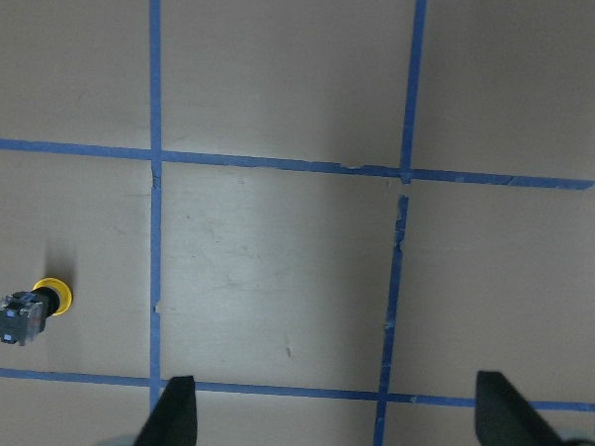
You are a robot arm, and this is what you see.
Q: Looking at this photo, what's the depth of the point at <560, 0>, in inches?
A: 15.9 inches
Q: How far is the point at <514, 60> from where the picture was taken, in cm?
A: 41.7 centimetres
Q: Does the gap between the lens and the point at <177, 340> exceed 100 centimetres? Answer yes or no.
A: no
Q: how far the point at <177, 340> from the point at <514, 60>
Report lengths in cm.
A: 42.8 centimetres
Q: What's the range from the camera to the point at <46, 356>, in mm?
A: 492 millimetres
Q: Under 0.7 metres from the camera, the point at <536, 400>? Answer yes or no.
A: yes
